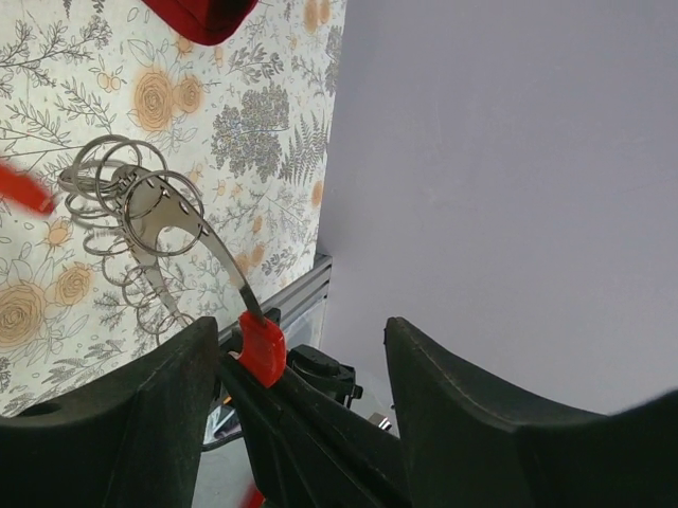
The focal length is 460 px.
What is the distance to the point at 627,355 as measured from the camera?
26.97 inches

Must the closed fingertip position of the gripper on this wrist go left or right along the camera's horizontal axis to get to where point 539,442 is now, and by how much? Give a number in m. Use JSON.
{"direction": "right", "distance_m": 0.034}

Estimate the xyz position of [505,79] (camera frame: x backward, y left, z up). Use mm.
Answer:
(-642, -228, 240)

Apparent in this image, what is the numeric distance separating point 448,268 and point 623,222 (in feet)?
0.796

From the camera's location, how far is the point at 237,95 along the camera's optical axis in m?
0.421

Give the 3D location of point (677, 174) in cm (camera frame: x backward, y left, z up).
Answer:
(-60.8, -43.2, 10.2)

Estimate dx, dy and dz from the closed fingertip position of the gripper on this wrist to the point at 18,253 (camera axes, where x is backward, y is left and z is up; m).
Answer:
(-0.098, 0.171, 0.021)

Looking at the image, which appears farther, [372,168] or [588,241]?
[372,168]

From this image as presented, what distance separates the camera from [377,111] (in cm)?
70.8

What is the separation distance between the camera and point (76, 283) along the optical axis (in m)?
0.291

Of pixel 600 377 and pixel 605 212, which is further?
pixel 600 377

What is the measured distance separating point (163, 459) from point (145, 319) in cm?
31.0

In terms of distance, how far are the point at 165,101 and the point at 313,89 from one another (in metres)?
0.279

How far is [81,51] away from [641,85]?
63.6 cm

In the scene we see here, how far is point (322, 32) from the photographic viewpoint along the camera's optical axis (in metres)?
0.566

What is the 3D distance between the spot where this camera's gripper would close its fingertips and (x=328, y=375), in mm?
332

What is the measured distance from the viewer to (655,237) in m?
0.633

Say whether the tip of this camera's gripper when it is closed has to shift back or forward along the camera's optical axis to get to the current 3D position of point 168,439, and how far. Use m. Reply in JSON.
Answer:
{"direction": "back", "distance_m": 0.059}

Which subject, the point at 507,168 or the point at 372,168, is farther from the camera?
the point at 372,168

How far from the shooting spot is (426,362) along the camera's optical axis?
100mm

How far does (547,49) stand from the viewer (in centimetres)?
61.7

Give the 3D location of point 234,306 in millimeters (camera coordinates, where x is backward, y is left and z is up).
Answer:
(-511, 119, -60)

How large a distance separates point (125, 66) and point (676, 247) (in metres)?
0.686

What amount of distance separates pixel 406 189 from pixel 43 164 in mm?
552

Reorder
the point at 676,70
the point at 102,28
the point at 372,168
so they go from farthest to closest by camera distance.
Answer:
the point at 372,168, the point at 676,70, the point at 102,28

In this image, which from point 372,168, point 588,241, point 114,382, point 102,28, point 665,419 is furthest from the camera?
point 372,168

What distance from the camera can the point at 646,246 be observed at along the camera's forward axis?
2.096 ft
